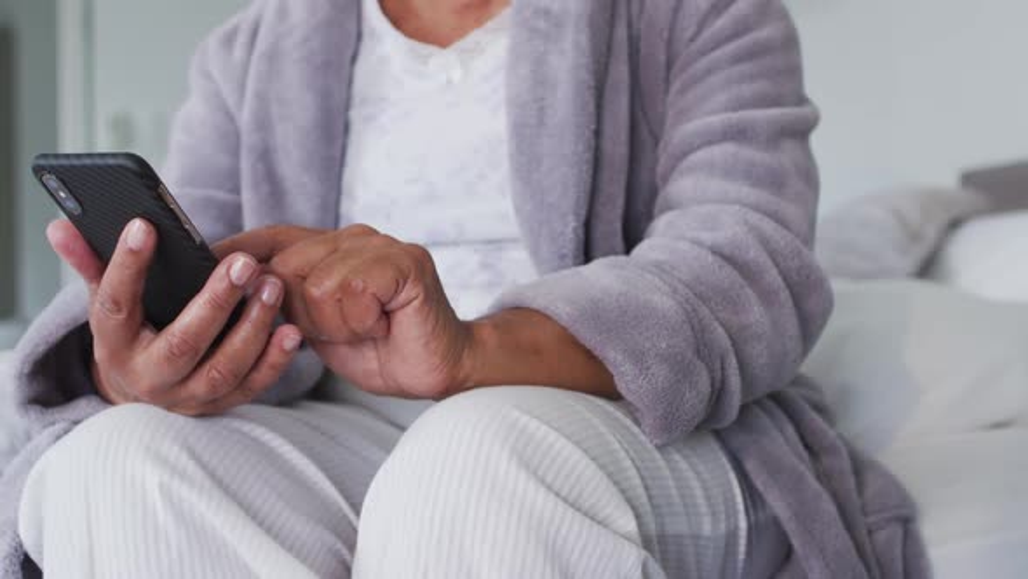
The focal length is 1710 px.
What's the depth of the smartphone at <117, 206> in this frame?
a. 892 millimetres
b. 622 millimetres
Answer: a
